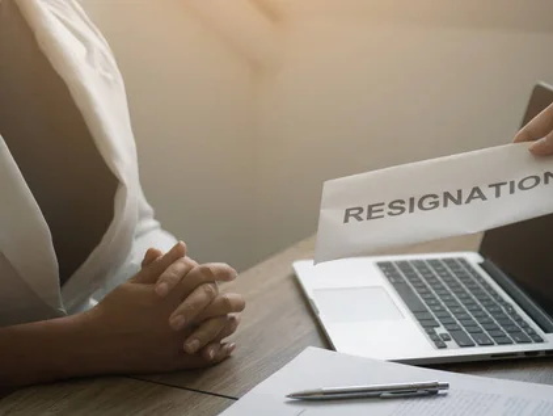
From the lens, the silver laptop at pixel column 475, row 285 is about 137.1 cm away.
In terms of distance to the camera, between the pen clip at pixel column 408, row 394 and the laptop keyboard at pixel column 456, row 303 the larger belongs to the laptop keyboard.
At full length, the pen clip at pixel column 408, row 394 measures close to 4.5 cm.
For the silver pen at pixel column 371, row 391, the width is 0.9 cm.
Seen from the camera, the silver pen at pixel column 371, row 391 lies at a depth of 108.5 cm.
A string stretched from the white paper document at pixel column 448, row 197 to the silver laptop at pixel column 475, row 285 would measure 28.1 cm.
